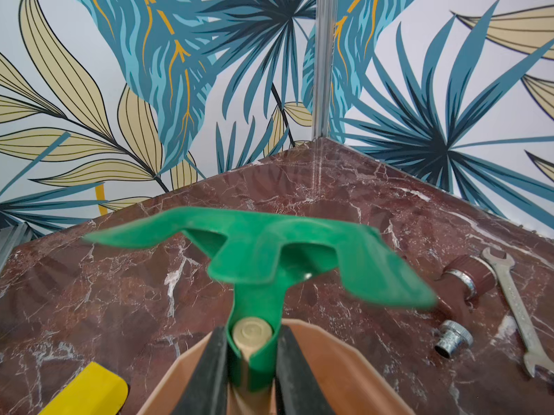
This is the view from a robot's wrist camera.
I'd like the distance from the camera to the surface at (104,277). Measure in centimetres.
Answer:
About 31.7 cm from the camera.
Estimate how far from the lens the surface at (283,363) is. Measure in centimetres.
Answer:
Maybe 7.5 cm.
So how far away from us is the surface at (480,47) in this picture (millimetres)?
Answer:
Depth: 365 mm.
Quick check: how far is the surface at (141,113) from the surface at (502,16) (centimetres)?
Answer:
About 58.0 cm.
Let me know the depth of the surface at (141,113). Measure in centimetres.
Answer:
I'd estimate 44.2 cm.
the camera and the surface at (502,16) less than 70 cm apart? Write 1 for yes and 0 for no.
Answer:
1
